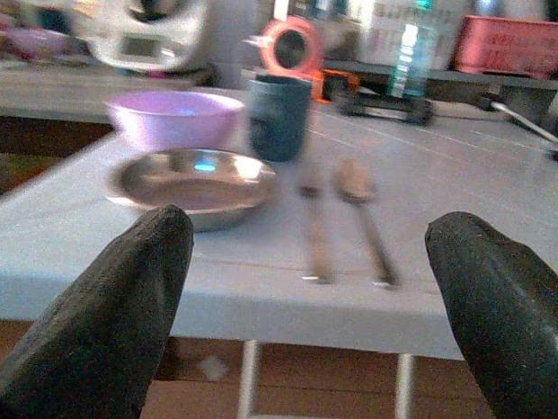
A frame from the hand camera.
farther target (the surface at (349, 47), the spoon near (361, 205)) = the surface at (349, 47)
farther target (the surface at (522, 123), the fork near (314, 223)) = the surface at (522, 123)
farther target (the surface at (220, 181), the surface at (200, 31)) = the surface at (200, 31)
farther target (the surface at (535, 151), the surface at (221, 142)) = the surface at (535, 151)
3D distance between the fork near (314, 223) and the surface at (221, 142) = 0.147 m
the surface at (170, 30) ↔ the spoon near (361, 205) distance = 0.802 m
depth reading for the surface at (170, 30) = 0.912 m
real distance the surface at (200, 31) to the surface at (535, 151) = 0.786 m
